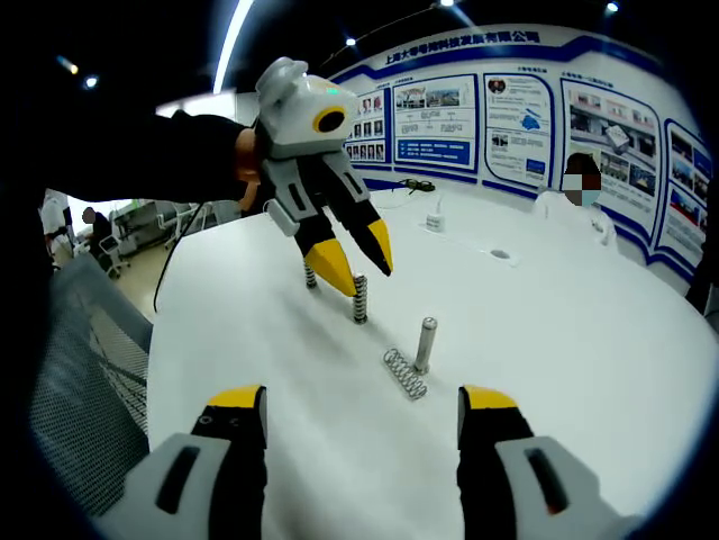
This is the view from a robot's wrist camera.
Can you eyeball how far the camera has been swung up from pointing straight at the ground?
62 degrees
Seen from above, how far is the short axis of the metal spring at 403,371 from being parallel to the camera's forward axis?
67 degrees
